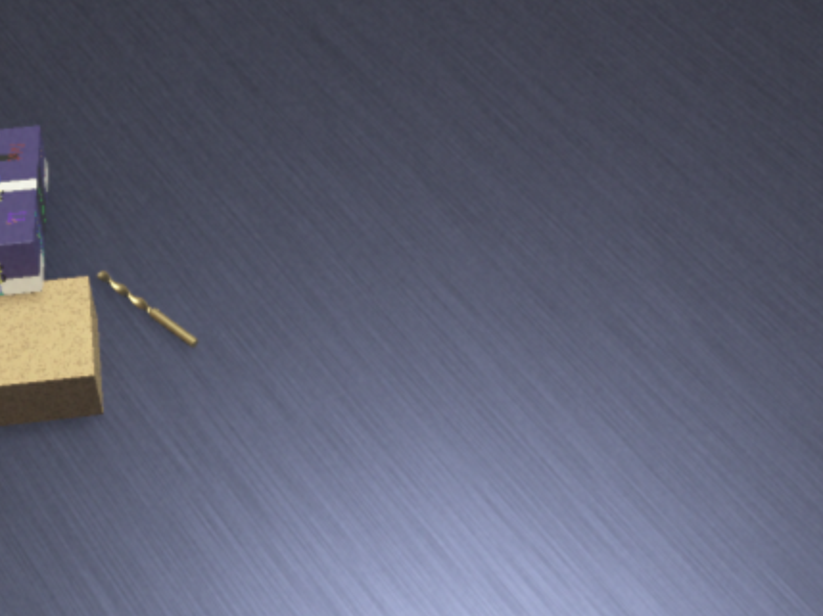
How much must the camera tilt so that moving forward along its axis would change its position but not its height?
56 degrees.
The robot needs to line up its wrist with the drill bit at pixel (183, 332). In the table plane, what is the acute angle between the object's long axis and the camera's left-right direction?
37 degrees.
